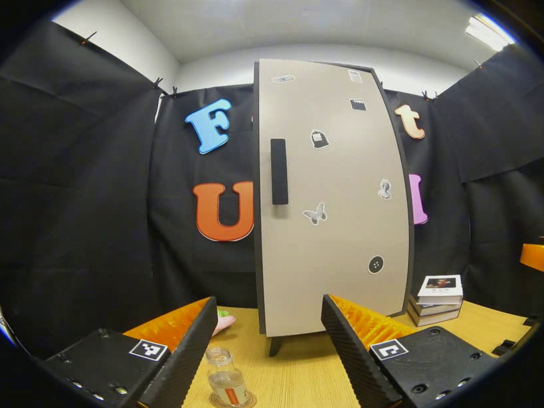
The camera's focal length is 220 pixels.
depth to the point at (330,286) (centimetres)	38.7
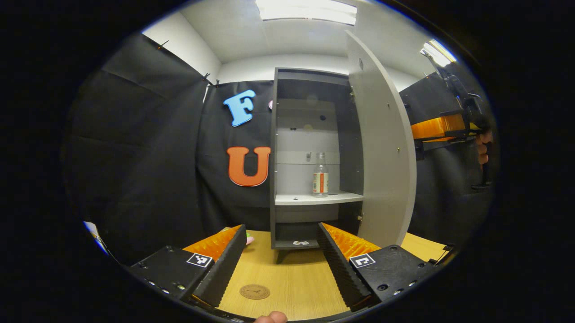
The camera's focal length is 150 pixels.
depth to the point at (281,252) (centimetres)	53.2
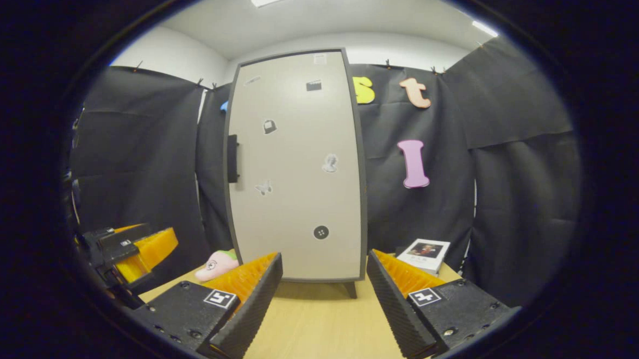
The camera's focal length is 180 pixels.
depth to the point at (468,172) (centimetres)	68.7
